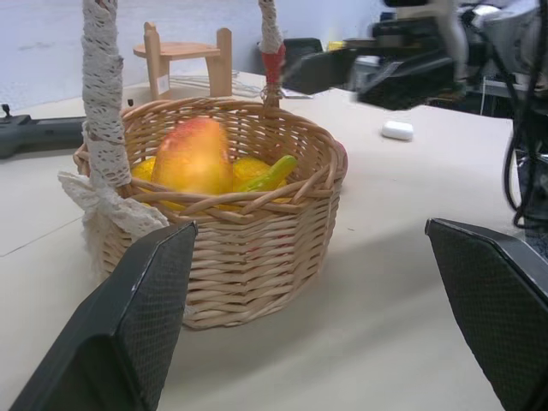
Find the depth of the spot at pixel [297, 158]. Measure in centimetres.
Looks like 34.7 centimetres.
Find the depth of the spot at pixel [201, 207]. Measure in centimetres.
Looks like 18.6 centimetres.
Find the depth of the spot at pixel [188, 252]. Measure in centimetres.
Looks like 9.5 centimetres.
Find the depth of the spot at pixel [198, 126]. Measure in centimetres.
Looks like 29.8 centimetres.
